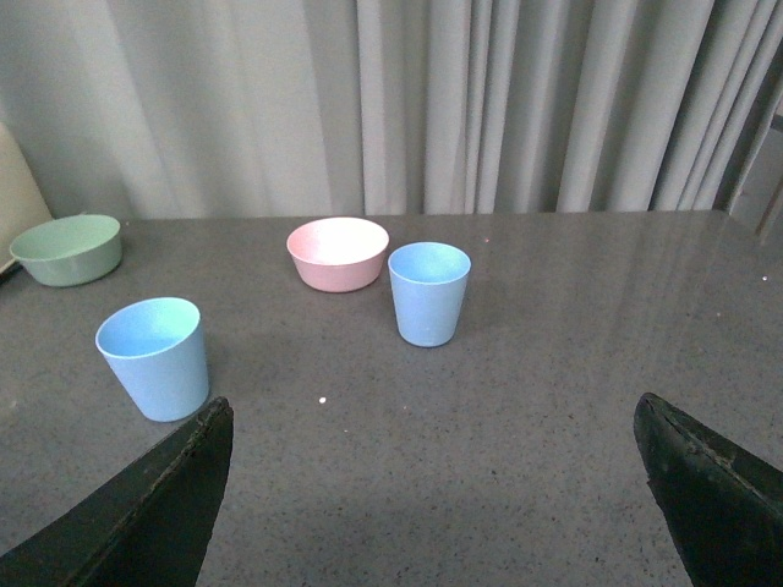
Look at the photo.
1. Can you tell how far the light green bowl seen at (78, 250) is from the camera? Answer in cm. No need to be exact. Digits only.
63
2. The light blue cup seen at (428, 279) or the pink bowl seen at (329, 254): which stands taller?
light blue cup
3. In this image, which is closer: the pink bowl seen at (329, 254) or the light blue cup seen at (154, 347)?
light blue cup
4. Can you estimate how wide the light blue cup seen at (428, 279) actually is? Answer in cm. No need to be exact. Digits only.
6
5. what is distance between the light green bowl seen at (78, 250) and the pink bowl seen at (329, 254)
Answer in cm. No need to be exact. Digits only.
33
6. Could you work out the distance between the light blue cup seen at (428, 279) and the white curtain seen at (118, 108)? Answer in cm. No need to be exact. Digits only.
48
